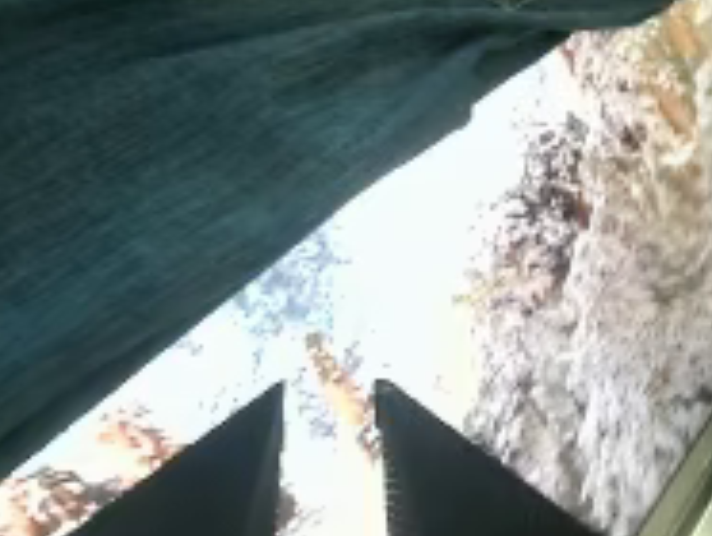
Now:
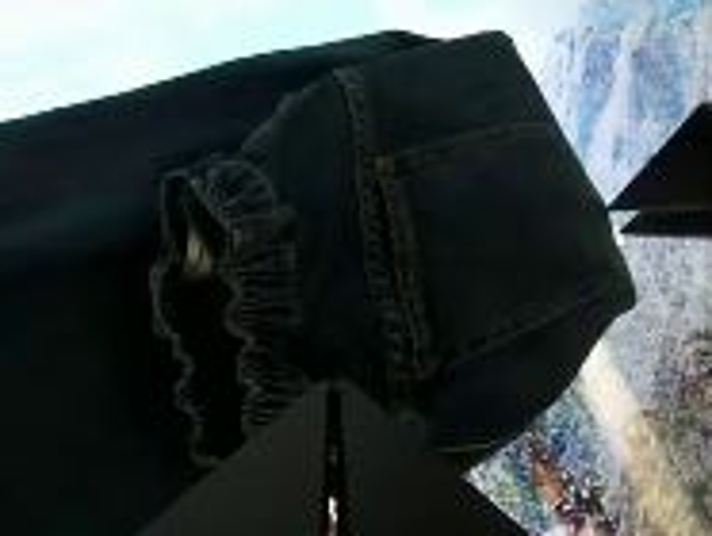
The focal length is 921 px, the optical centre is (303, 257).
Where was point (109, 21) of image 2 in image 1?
out of view
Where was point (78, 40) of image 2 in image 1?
out of view
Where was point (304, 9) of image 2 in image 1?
out of view
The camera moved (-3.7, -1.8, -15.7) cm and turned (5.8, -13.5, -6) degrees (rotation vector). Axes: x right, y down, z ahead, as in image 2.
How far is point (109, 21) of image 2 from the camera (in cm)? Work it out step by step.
Match in image 1: out of view, so can't triangulate
Estimated depth ≈ 59.0 cm
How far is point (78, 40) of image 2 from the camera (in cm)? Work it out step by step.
Match in image 1: out of view, so can't triangulate
Estimated depth ≈ 57.7 cm
